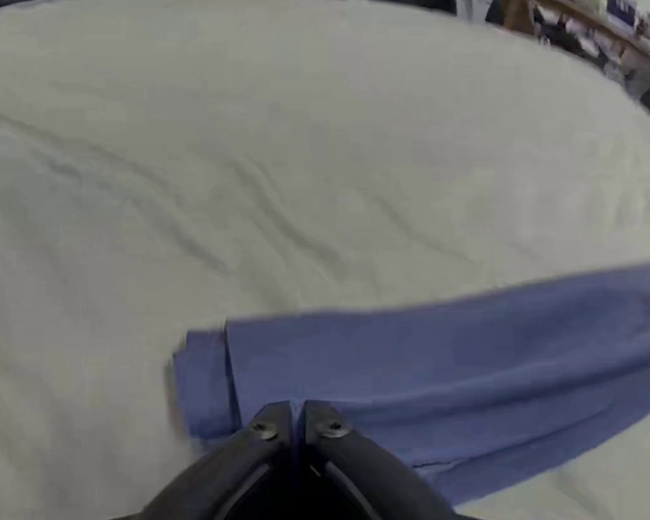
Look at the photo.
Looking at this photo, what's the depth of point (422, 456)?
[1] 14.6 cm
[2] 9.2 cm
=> 1
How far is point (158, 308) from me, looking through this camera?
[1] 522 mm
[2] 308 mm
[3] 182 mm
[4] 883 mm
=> 3
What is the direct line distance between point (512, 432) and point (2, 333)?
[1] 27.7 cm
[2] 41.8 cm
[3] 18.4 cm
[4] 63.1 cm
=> 1
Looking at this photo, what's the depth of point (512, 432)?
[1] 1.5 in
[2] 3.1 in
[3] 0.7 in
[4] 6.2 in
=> 4
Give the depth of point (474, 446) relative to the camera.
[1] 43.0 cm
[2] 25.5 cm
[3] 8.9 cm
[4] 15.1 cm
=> 4
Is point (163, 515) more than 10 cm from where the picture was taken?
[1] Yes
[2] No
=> 2
